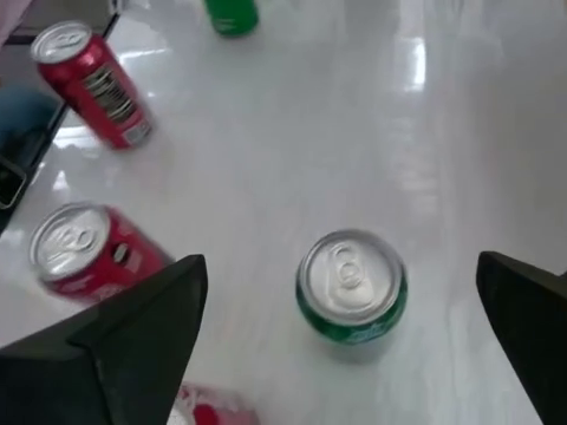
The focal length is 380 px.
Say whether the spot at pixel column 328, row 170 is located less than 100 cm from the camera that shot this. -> yes
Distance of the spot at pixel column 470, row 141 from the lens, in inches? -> 15 in
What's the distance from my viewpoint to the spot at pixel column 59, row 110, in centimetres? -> 50 cm
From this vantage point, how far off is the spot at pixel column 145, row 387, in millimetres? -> 77 mm
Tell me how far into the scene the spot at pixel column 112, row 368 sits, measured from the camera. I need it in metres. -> 0.07 m
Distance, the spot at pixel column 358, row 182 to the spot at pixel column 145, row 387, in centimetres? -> 33 cm
